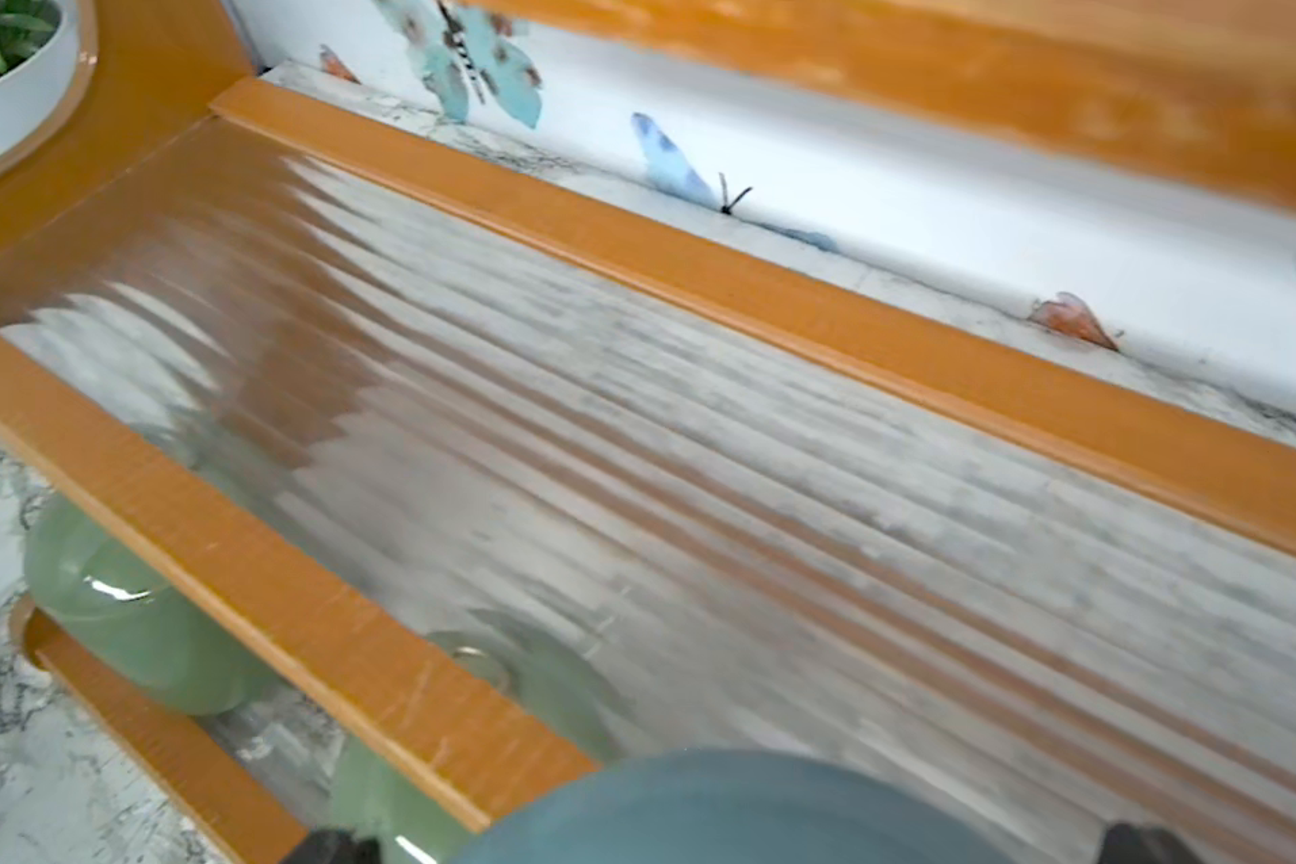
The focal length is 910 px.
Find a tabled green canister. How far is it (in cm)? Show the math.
Position in the image: (106, 596)
Edges: (30, 531), (233, 706)
Span in pixels = sqrt((233 - 30)**2 + (706 - 531)**2) = 268 px
Physical span ~ 8.5 cm
Distance from the camera = focal length * physical span / span in pixels = 910 * 8.5 / 268 = 28.9 cm
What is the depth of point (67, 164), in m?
0.31
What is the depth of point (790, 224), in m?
0.49
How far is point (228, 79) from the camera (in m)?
0.35
